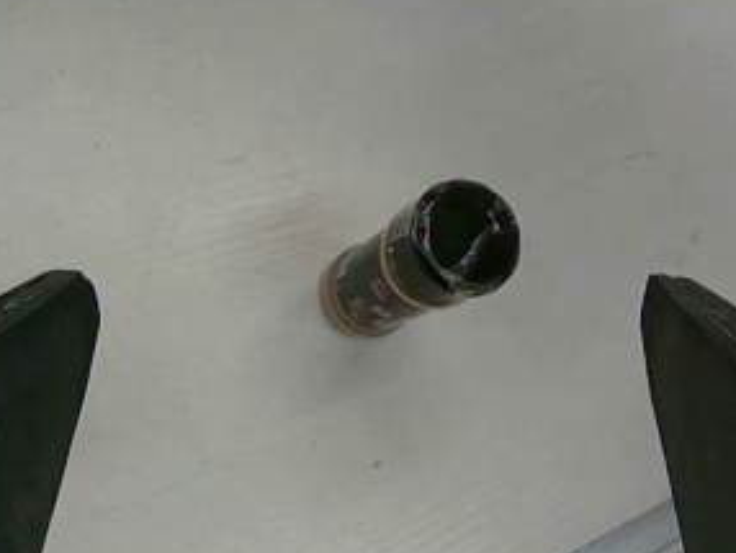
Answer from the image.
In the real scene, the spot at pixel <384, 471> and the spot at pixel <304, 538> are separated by 4.2 cm, point to point.
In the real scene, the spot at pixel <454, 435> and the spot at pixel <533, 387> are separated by 4.5 cm, point to point.
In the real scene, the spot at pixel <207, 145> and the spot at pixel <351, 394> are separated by 12.1 cm, point to point.
